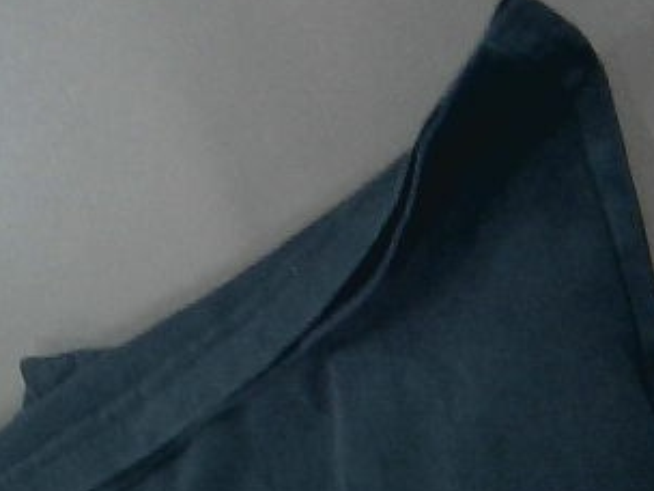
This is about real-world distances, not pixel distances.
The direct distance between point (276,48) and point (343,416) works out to 0.108m.
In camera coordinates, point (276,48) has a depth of 0.292m.
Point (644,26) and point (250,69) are 0.114m apart.
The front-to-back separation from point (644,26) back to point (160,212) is 0.090m.
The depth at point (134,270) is 0.335m.
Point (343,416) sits 0.286m from the camera.
